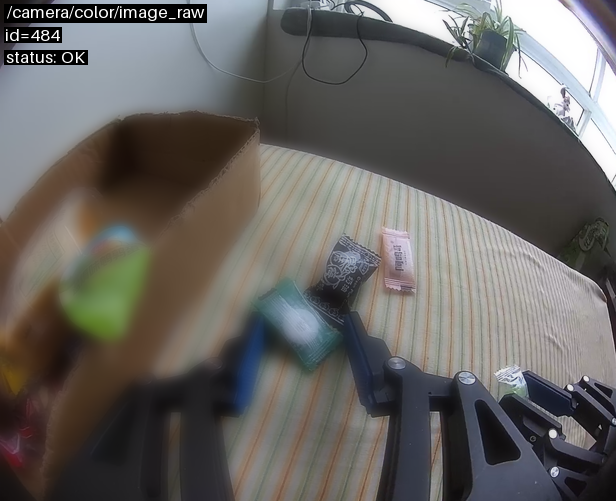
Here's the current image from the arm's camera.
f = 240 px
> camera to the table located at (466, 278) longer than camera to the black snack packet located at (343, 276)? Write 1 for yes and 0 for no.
1
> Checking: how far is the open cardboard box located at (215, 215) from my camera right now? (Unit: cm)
approximately 10.2 cm
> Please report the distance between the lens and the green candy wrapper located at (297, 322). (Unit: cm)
approximately 11.1 cm
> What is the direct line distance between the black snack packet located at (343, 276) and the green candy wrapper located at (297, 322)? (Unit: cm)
approximately 3.6 cm
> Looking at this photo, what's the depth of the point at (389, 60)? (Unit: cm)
approximately 38.1 cm
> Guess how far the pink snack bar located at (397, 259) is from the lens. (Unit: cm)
approximately 15.0 cm
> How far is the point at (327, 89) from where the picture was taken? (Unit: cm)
approximately 47.3 cm
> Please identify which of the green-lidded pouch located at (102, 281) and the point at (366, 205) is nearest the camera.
the green-lidded pouch located at (102, 281)
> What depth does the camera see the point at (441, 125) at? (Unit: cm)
approximately 44.4 cm
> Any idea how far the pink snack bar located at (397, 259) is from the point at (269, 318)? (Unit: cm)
approximately 9.0 cm
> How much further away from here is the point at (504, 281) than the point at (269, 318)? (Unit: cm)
approximately 4.4 cm
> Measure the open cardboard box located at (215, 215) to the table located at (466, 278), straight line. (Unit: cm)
approximately 17.3 cm
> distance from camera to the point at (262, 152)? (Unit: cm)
approximately 21.6 cm
